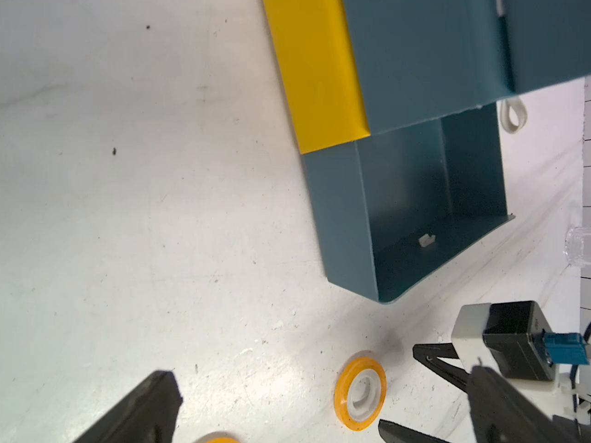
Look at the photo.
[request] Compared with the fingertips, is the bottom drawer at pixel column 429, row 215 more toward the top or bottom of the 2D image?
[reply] top
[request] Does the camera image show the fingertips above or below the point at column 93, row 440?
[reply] above
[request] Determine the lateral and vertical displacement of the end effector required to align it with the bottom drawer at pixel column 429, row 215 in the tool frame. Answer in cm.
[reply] right 12.7 / down 6.9
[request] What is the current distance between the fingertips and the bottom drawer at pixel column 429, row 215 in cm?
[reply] 26.7
